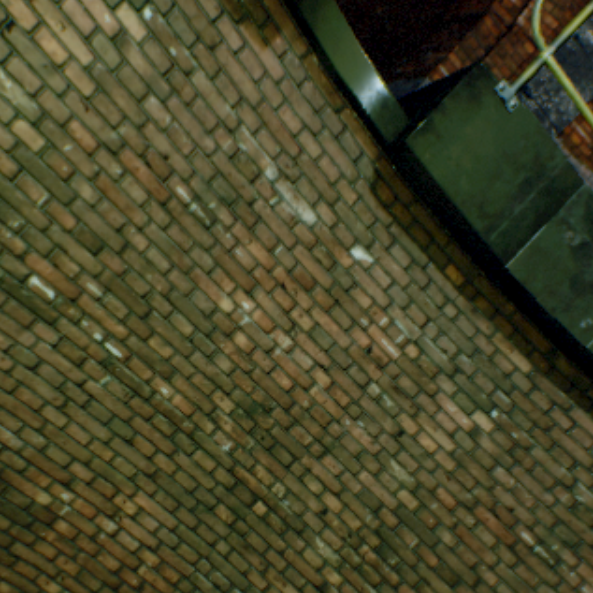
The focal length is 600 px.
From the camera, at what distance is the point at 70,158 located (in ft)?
10.5

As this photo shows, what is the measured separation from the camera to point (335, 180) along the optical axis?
382 centimetres

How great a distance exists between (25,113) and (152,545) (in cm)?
259

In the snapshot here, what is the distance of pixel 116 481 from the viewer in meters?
3.65

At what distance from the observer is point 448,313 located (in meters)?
4.06

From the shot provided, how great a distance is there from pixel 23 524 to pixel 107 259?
1733 mm

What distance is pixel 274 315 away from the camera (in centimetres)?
383

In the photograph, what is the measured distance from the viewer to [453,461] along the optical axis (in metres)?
3.95

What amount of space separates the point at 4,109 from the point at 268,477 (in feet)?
8.30

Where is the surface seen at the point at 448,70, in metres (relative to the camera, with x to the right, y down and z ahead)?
(1.69, -2.45, 7.38)

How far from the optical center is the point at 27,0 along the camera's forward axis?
2.87 metres

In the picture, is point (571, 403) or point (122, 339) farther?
point (571, 403)

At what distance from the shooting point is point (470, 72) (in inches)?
143

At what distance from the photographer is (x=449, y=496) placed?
3892 mm

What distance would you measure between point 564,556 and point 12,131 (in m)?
4.03

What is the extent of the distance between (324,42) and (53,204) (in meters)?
1.68

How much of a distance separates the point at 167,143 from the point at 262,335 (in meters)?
1.23

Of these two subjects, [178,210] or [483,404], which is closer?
[178,210]

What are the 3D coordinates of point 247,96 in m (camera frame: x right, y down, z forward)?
(-0.27, -1.05, 3.53)

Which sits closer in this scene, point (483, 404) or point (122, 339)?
point (122, 339)

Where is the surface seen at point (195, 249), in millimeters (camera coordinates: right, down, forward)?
(-594, -245, 3599)
